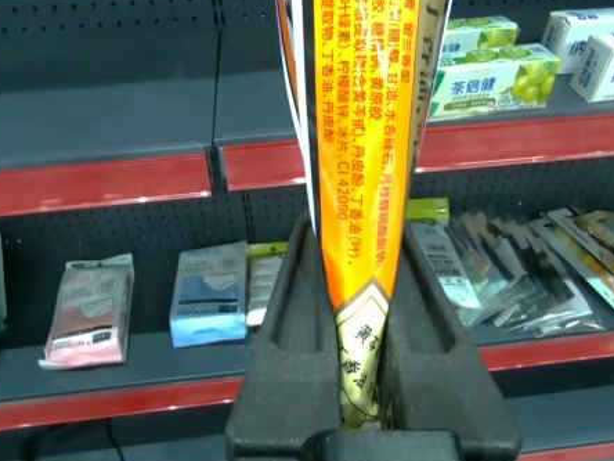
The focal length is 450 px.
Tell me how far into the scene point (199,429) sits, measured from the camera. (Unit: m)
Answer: About 1.030 m from the camera.
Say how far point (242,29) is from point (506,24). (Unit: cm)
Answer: It comes to 34.0 cm.
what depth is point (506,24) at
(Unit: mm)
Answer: 475 mm, roughly.
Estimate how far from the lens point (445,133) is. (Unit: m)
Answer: It's roughly 0.423 m from the lens.
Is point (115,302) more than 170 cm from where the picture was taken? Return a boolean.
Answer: false
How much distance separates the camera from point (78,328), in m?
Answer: 0.735 m, roughly.
